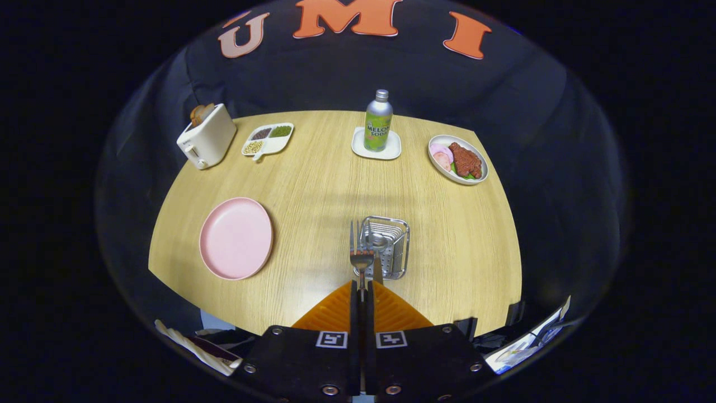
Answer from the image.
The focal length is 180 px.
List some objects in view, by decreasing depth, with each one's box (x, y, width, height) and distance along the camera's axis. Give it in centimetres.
white bowl: [351, 126, 51, 34], 47.0 cm
white divided tray: [242, 123, 52, 33], 45.7 cm
brown meat: [448, 142, 34, 37], 42.8 cm
green soda bottle: [364, 89, 29, 63], 33.9 cm
pink plate: [199, 197, 73, 83], 33.0 cm

